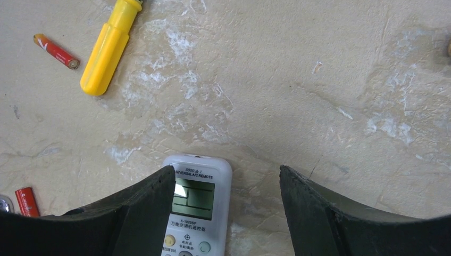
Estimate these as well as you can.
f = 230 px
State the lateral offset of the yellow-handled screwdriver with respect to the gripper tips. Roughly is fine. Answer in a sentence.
In the left-right direction, the yellow-handled screwdriver is displaced from the claw by 9 cm to the left.
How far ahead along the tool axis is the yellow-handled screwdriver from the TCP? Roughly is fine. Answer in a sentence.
The axial distance from the jaws to the yellow-handled screwdriver is 9 cm.
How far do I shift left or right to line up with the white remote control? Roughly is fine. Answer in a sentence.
The left/right displacement of the white remote control relative to the tool tip is 2 cm to the left.
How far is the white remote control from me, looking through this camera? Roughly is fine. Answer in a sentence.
The estimated depth of the white remote control from the camera is 16 cm.
